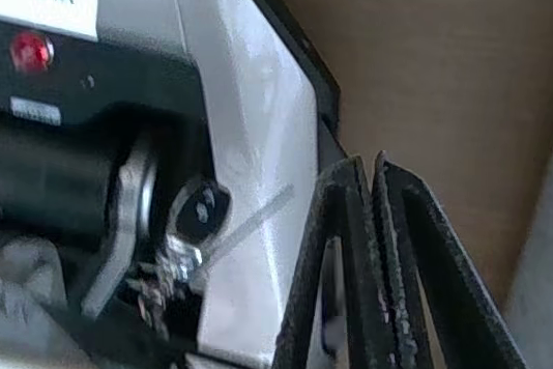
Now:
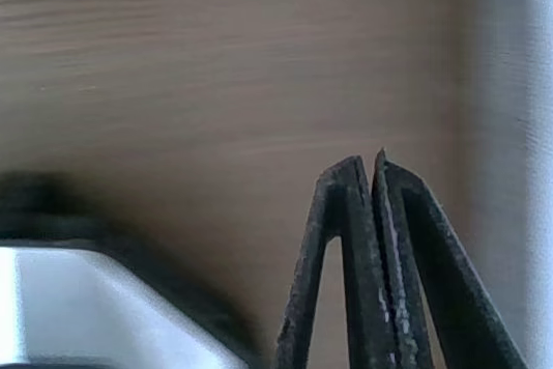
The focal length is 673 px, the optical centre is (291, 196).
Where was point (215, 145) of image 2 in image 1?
out of view
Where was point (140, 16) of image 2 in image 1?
out of view
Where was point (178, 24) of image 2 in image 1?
out of view
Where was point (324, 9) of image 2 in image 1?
out of view
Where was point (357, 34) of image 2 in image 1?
out of view
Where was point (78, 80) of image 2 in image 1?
out of view
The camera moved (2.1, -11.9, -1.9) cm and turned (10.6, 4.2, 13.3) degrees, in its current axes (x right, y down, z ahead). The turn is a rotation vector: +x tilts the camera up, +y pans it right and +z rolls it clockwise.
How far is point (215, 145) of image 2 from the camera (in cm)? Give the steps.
Same point in image 1: out of view, so can't triangulate
Depth by eye: about 74.6 cm
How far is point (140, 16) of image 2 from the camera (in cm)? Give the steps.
Same point in image 1: out of view, so can't triangulate
Depth by eye: about 71.4 cm
